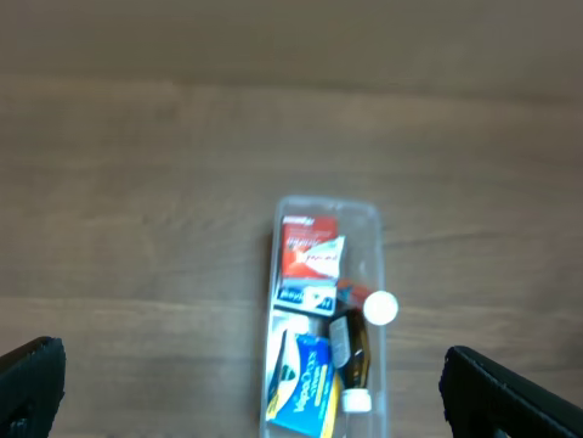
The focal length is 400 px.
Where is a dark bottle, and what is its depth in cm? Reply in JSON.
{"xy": [351, 354], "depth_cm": 45.0}
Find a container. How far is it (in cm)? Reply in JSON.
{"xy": [356, 213], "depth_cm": 53.4}
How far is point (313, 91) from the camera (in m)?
0.671
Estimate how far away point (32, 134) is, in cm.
60.3
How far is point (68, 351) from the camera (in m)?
0.502
